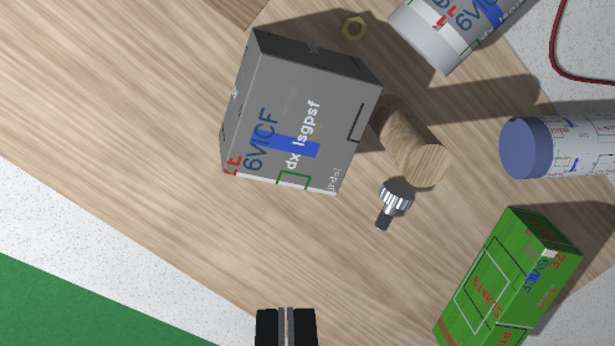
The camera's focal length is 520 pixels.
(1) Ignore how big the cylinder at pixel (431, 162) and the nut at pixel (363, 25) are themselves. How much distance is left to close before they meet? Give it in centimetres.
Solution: 5.4
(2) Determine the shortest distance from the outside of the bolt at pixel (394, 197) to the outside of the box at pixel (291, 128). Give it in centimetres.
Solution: 5.7
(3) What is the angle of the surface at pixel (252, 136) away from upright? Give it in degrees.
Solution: 90
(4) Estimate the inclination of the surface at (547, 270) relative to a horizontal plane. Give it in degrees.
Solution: 0
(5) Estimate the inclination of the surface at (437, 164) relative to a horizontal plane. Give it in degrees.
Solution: 0
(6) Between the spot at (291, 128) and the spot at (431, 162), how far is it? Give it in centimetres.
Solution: 9.4
